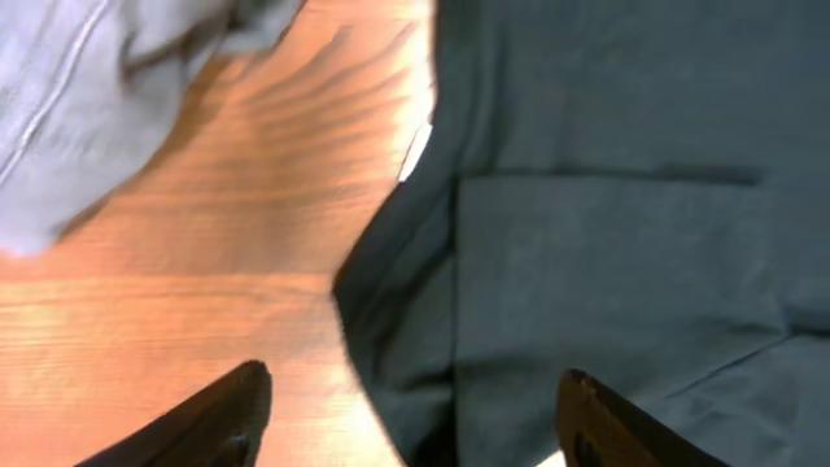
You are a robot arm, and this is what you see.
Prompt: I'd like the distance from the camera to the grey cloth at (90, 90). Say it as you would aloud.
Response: Thirteen centimetres

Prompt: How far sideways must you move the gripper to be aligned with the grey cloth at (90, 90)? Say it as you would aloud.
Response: Ten centimetres left

